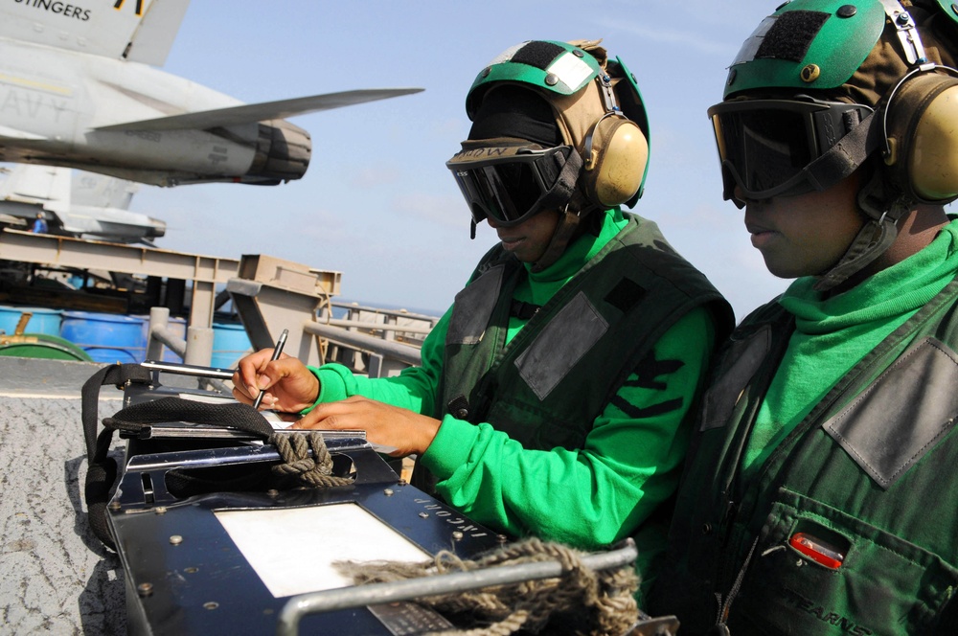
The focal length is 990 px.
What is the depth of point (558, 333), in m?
1.292
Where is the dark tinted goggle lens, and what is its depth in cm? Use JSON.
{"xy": [776, 142], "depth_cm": 110.2}
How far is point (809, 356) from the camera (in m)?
1.104
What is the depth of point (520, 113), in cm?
134.0
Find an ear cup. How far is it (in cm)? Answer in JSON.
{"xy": [613, 161], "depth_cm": 130.7}
